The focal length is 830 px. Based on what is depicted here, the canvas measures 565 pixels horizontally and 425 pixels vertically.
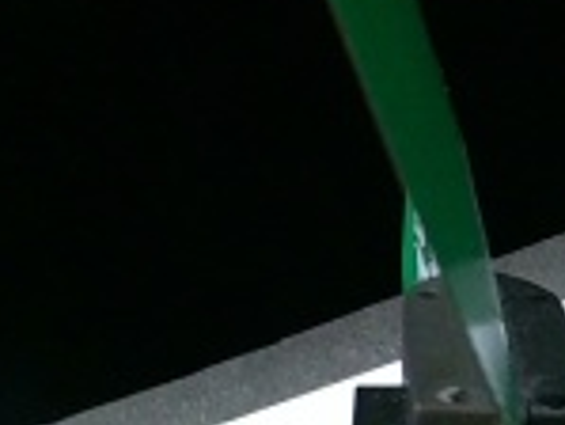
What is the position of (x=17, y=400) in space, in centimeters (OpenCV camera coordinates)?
(-35.7, 25.8, 116.6)

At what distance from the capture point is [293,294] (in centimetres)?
107.4

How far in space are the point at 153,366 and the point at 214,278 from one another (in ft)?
0.58

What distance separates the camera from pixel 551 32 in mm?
992

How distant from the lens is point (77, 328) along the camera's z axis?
108.7 centimetres

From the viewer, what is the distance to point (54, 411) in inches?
46.55

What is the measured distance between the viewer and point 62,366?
1.13m

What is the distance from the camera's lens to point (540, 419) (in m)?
0.07

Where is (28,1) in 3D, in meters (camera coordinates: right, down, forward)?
(-0.237, -0.199, 0.843)

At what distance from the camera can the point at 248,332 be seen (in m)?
1.11

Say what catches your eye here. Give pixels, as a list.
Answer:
- thin green film [388, 66]

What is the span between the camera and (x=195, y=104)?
0.91m
